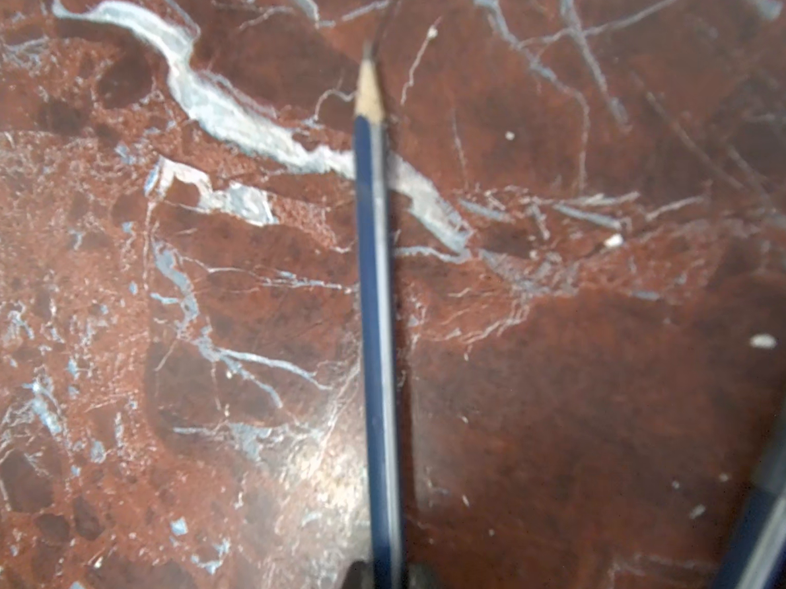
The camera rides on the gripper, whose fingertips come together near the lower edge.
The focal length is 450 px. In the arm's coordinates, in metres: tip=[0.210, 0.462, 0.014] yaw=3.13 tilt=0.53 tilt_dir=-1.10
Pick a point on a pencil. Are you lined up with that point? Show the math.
Pencil: at (368, 110)
Where the gripper would land: (390, 581)
Gap right in the picture ≈ -0.005 m
Gap up in the picture ≈ 0.094 m
Picture right, in the arm's axes = (cos(yaw), sin(yaw)) = (cos(3.13), sin(3.13)) = (-1.000, 0.012)
Picture up, in the arm's axes = (-sin(yaw), cos(yaw)) = (-0.012, -1.000)
Move = gap right × picture right + gap up × picture up = -0.005 × (-1.000, 0.012) + 0.094 × (-0.012, -1.000) = (0.004, -0.094) m
Target = tip + move = (0.210, 0.462) + (0.004, -0.094) = (0.214, 0.368) m
Distance to move = √(0.004² + (-0.094)²) = 0.094 m
Lined up (within 0.02 m)? 0.094 ≥ 0.02, so no
